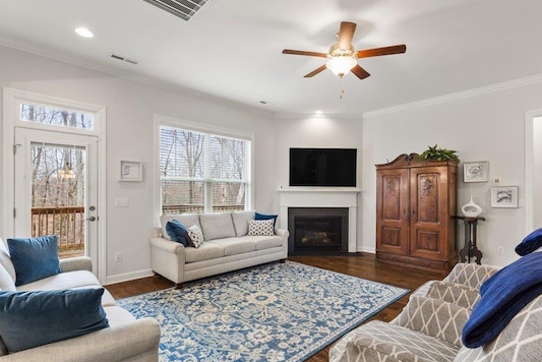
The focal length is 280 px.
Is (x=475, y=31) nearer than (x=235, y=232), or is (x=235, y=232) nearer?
(x=475, y=31)

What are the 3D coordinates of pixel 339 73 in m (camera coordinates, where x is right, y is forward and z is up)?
(0.70, 2.85, 1.08)

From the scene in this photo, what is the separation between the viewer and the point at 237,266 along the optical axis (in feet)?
13.5

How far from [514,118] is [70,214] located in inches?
246

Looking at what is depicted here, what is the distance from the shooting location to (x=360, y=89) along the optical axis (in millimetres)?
4483

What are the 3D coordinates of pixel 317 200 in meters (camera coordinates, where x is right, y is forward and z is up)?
(0.97, 5.64, -0.42)

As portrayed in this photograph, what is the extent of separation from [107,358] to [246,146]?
4.62m

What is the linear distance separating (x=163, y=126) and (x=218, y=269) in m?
2.36

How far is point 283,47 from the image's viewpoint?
3.23 metres

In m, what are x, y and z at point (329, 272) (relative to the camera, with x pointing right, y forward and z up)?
(0.92, 4.20, -1.41)

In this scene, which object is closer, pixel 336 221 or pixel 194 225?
pixel 194 225

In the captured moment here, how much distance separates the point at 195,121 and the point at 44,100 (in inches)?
75.5

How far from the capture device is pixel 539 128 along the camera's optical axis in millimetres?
4763

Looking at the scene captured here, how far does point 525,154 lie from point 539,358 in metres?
4.39

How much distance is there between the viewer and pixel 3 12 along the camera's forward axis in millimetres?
2824

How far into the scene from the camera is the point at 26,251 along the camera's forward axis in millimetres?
2393

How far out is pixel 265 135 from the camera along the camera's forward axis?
5833 millimetres

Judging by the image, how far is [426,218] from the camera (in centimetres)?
435

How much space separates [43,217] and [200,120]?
2.52m

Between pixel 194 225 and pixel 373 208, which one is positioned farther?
pixel 373 208

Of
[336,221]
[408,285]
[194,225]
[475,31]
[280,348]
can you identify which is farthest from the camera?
[336,221]

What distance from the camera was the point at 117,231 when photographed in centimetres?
392

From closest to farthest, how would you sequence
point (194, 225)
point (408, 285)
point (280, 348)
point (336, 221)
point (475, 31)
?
1. point (280, 348)
2. point (475, 31)
3. point (408, 285)
4. point (194, 225)
5. point (336, 221)
